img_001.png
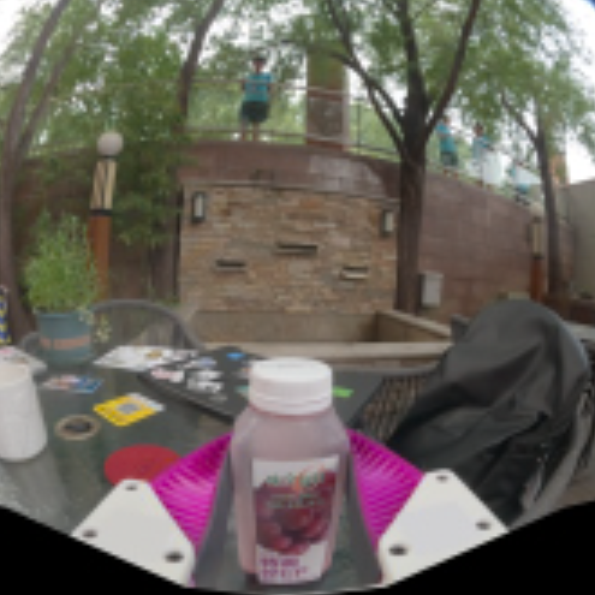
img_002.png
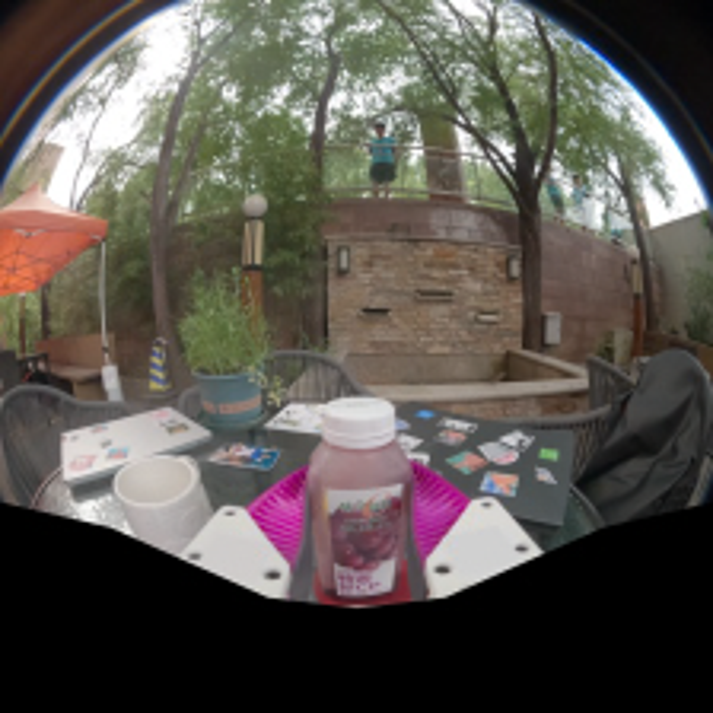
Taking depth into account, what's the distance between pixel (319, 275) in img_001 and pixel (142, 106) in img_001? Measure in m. The real-world distance between pixel (319, 275) in img_001 and pixel (142, 106) in img_001 is approximately 2.54 m.
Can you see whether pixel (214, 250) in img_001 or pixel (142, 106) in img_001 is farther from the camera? Ranking pixel (214, 250) in img_001 and pixel (142, 106) in img_001 by depth, the farther comes out as pixel (214, 250) in img_001.
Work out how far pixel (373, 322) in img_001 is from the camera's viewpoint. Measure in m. Pixel (373, 322) in img_001 sits 3.68 m from the camera.
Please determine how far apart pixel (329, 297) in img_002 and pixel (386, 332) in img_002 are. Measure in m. From pixel (329, 297) in img_002 to pixel (386, 332) in img_002 it is 0.76 m.
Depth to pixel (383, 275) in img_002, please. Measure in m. The distance from the camera to pixel (383, 275) in img_002 is 3.05 m.
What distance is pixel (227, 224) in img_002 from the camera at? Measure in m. Pixel (227, 224) in img_002 appears at a camera distance of 2.31 m.
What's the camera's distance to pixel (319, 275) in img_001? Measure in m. Measured from the camera, pixel (319, 275) in img_001 is 3.45 m away.
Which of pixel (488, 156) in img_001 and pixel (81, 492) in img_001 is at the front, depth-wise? The nearer to the camera, of pixel (488, 156) in img_001 and pixel (81, 492) in img_001, is pixel (81, 492) in img_001.
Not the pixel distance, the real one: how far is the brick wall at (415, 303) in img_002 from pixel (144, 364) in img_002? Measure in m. As the crow flies, the brick wall at (415, 303) in img_002 to pixel (144, 364) in img_002 is 3.31 m.
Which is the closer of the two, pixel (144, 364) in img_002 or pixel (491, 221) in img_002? Of pixel (144, 364) in img_002 and pixel (491, 221) in img_002, nearest the camera position is pixel (144, 364) in img_002.
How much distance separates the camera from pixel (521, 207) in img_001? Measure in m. The z-distance from the camera to pixel (521, 207) in img_001 is 4.19 m.
